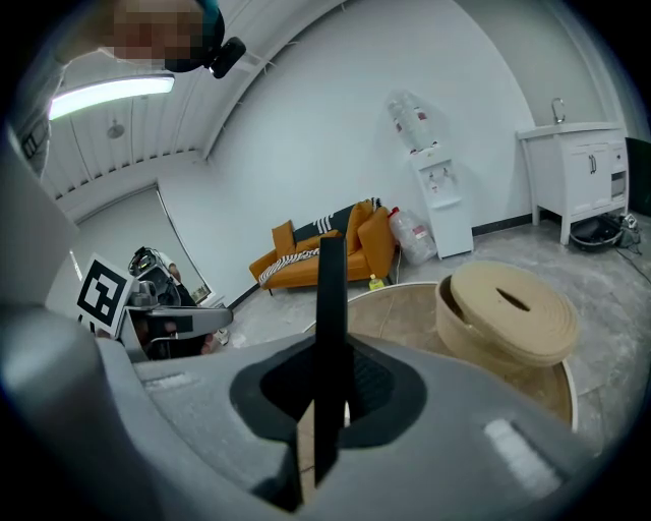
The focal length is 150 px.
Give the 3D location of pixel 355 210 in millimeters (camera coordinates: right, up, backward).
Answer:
(182, 294, -1018)

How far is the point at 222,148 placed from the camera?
2088 mm

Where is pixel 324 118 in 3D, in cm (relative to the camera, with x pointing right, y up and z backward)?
(-3.9, 139.7, -129.4)

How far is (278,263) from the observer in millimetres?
1971

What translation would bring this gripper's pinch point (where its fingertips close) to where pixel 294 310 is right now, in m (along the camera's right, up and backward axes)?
(-0.349, -0.546, -1.416)

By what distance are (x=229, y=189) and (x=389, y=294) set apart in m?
3.135

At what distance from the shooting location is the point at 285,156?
169.1 cm

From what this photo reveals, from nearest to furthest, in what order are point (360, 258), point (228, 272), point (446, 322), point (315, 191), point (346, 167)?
point (446, 322) → point (360, 258) → point (346, 167) → point (315, 191) → point (228, 272)

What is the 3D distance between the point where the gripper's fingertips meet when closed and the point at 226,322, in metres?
0.160

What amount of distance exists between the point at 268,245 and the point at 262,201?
0.768 meters

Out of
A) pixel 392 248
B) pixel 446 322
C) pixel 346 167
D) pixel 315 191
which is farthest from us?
pixel 315 191

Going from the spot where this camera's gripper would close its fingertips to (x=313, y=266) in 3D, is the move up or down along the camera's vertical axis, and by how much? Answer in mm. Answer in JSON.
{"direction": "down", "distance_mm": 61}

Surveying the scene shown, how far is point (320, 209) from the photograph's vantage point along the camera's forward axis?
5.970 ft

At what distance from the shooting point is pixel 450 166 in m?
0.834

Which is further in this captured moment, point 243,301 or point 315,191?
point 243,301

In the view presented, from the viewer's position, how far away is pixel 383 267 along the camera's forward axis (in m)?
1.056

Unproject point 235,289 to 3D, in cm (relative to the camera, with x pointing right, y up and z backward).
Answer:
(-165.4, -64.3, -244.8)

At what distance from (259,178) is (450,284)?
2456mm

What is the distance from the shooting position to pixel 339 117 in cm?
123.6

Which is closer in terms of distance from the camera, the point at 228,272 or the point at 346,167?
the point at 346,167

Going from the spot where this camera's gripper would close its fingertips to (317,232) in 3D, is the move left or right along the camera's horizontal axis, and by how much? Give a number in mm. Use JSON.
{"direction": "left", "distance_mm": 127}

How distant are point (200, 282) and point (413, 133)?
334.0 centimetres

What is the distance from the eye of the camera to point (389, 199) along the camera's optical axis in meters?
1.419

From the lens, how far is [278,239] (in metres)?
2.204

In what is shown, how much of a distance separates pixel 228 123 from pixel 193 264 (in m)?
2.387

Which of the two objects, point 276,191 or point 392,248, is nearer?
point 392,248

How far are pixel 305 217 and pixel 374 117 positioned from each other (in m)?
1.368
